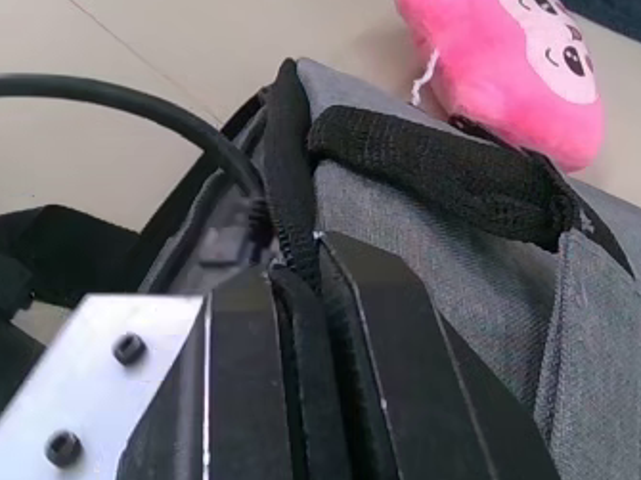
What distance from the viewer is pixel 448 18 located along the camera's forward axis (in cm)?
32.4

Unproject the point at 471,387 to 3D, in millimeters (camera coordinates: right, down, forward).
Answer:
(13, 13, 67)

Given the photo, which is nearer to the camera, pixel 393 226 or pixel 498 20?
pixel 393 226

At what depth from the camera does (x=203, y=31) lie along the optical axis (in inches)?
13.31

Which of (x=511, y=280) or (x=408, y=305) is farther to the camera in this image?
(x=511, y=280)

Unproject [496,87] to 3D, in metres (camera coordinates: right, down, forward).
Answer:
(0.069, -0.061, 0.309)

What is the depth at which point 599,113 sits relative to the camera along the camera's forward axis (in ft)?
1.079

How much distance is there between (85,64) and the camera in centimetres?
30.9

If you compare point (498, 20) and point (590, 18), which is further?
point (590, 18)

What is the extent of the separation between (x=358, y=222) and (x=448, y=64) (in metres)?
0.205

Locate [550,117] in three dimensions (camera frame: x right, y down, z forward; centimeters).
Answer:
(9.0, -4.9, 31.4)

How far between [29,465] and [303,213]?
0.057 metres

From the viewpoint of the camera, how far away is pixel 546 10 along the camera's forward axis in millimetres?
327

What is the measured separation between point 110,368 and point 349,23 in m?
0.286

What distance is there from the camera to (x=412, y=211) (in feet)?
0.431

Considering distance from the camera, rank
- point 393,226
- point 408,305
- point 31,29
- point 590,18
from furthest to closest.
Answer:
point 590,18 > point 31,29 > point 393,226 > point 408,305

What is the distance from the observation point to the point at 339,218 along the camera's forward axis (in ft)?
0.405

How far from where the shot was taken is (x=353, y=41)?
36.4cm

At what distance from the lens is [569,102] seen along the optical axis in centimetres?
31.8

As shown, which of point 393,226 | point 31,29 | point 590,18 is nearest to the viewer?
point 393,226

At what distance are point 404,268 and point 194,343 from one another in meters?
0.023

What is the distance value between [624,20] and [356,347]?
40.7 centimetres

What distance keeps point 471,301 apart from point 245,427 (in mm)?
71
